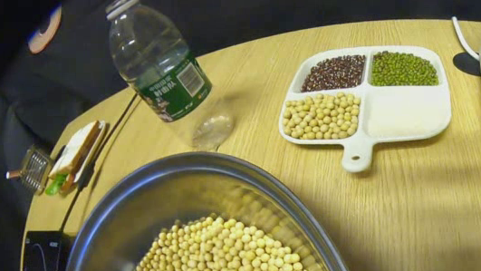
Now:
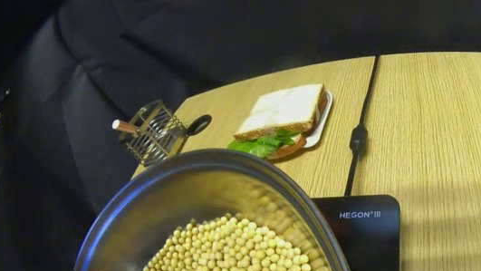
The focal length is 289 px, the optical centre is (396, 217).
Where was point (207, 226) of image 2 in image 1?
[193, 227]
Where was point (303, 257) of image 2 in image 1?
[293, 256]
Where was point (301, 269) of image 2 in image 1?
[292, 268]
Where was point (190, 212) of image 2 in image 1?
[175, 214]
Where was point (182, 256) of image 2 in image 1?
[170, 258]
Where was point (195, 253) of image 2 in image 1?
[183, 255]
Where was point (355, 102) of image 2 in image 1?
hidden
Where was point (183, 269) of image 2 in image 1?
out of view
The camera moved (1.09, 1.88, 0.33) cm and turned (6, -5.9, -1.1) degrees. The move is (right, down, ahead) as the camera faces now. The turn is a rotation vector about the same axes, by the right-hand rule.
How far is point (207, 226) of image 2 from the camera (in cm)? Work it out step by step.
Match in image 1: (193, 227)
Lens distortion: too large to triangulate
Estimated depth ≈ 19.8 cm
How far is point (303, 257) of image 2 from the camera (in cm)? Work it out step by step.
Match in image 1: (293, 256)
Lens distortion: too large to triangulate
Estimated depth ≈ 17.7 cm
